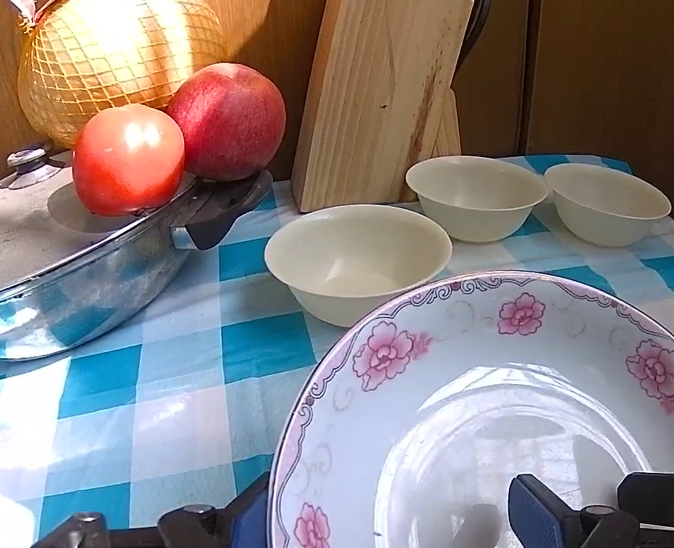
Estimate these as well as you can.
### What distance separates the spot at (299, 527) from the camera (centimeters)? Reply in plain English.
Roughly 12.5 centimetres.

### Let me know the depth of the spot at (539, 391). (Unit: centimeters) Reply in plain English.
I'd estimate 17.4 centimetres.

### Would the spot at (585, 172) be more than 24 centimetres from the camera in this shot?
Yes.

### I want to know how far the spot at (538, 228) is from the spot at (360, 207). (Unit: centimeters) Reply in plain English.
About 16.5 centimetres apart.

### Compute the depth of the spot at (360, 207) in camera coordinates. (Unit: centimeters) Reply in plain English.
I'd say 36.0 centimetres.

